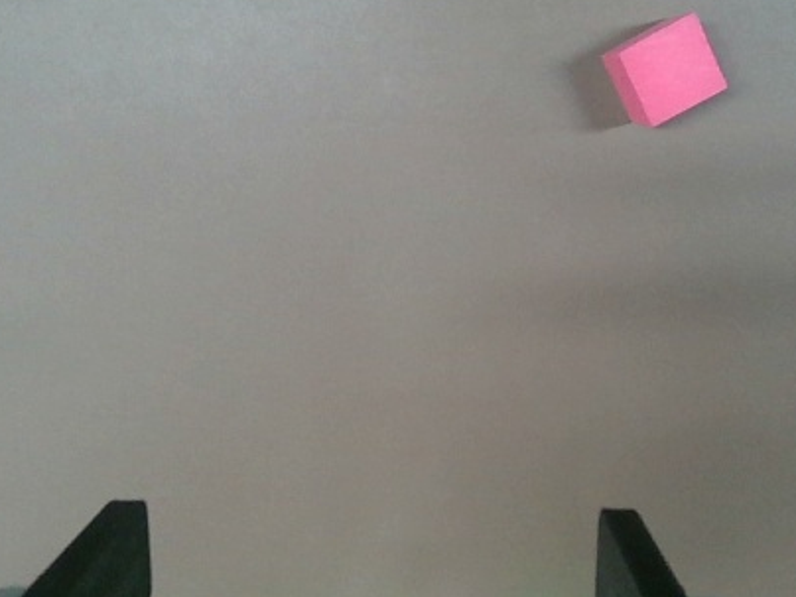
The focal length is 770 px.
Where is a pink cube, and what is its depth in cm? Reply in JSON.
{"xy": [663, 71], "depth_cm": 53.6}
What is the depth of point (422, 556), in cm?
69.7
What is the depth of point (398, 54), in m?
0.594
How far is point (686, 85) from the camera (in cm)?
53.7
